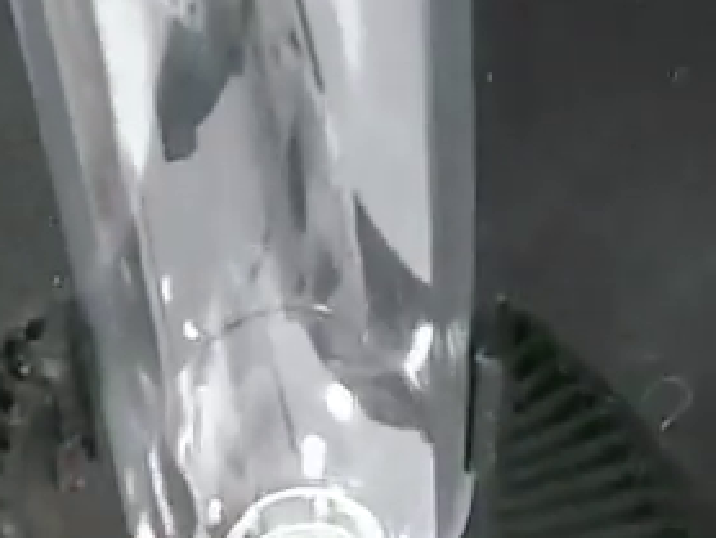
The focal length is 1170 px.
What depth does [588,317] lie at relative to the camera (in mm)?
198

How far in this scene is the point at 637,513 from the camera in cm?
10.2

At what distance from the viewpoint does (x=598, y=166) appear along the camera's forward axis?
0.186m

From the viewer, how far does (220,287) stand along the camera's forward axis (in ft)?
0.366

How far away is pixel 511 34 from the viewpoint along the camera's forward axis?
6.89 inches

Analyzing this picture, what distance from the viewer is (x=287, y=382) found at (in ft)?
0.383

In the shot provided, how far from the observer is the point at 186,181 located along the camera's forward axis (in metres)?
0.106

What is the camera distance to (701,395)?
0.675 feet

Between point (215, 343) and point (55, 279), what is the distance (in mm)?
84

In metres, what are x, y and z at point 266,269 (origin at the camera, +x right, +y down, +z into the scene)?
(-0.009, 0.000, 0.111)

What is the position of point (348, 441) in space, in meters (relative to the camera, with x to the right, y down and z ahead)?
(-0.001, 0.017, 0.120)

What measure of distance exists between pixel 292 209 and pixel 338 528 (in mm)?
36

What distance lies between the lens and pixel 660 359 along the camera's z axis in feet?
0.664

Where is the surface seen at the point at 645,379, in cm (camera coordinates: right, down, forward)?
(4.7, 1.8, 20.4)

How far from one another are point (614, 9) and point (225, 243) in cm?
8.9
